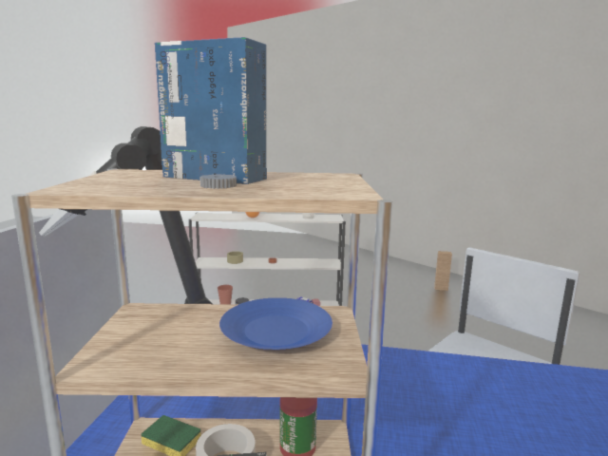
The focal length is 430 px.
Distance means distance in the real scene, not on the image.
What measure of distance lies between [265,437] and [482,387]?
0.55m

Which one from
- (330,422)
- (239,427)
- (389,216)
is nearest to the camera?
(389,216)

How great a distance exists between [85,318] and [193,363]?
703mm

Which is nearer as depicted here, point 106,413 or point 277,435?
point 277,435

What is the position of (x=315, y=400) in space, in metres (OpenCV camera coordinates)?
(0.022, 0.314, 0.789)

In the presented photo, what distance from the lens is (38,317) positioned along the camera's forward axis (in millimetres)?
549

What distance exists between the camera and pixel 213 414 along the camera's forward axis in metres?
0.94

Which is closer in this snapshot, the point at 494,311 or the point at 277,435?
the point at 277,435

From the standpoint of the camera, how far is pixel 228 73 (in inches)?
23.59

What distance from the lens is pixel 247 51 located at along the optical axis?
0.59 meters

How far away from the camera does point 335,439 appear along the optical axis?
2.782 feet

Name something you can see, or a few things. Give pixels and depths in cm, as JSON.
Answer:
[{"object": "plate", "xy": [275, 323], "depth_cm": 75.4}, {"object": "box", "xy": [213, 108], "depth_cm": 62.1}, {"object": "sponge", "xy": [171, 436], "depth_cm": 81.4}, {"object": "bottle", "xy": [298, 426], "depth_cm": 77.4}]

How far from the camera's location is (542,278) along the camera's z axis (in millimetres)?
1660

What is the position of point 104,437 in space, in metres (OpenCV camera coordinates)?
(-0.397, 0.418, 0.864)

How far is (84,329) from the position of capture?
3.883 feet

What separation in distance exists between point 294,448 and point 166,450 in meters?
0.23

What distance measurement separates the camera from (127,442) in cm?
83.1

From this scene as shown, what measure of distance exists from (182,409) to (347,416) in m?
0.36
